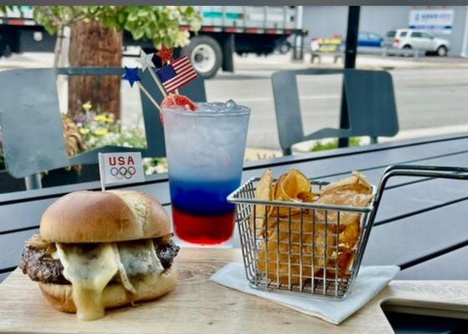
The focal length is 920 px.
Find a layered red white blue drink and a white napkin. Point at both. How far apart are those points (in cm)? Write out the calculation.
Layered red white blue drink: pixel (205, 168), depth: about 87.4 cm
White napkin: pixel (307, 301), depth: about 74.8 cm
Offset across the image: about 13.9 cm
Depth offset = 87.4 - 74.8 = 12.6 cm
Distance = sqrt(offset across the image^2 + depth offset^2) = sqrt(13.9^2 + 12.6^2) = 18.8 cm
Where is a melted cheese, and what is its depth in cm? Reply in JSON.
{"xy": [89, 275], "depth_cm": 72.0}
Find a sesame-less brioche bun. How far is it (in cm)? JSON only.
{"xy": [113, 291], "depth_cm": 72.5}
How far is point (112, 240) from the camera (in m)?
0.734
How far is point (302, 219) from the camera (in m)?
0.758
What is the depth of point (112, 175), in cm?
84.8
